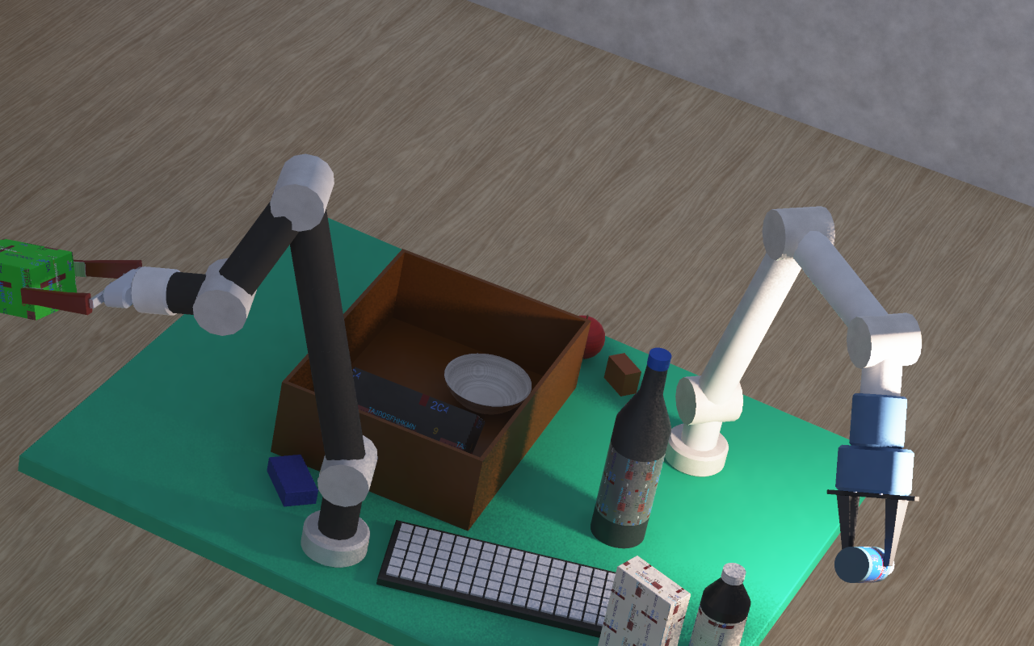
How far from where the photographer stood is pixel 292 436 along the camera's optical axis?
4407mm

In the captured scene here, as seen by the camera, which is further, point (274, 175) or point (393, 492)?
point (274, 175)

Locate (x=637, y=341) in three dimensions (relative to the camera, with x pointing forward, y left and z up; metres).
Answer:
(6.479, -0.243, -0.038)

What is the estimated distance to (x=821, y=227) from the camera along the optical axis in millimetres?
4223

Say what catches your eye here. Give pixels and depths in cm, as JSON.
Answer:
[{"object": "bottle", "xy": [861, 564], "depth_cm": 406.3}, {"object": "keyboard", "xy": [497, 578], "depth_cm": 426.7}]

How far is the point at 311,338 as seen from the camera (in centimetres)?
407.8

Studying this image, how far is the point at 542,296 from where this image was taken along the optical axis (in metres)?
6.553

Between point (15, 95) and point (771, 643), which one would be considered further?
point (15, 95)

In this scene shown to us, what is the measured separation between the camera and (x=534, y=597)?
4.248m

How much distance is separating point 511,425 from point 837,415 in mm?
2104

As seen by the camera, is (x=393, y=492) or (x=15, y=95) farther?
(x=15, y=95)

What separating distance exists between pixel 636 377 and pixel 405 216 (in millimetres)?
2093

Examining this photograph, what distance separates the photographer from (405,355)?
4.672 meters

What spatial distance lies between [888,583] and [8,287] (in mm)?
2373

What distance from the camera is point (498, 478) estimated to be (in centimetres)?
442.7

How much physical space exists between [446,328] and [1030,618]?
171.4 cm

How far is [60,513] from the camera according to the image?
5.721 metres

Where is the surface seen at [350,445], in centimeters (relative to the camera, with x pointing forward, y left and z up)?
(416.4, 21.5, -15.8)
